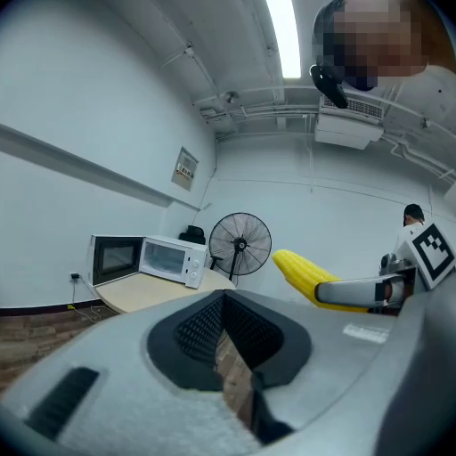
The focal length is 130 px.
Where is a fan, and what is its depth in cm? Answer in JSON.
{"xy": [240, 240], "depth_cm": 166.0}
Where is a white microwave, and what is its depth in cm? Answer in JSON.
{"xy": [115, 256], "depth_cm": 60.2}
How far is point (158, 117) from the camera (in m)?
1.26
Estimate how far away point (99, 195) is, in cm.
104.0
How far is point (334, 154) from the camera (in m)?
1.72
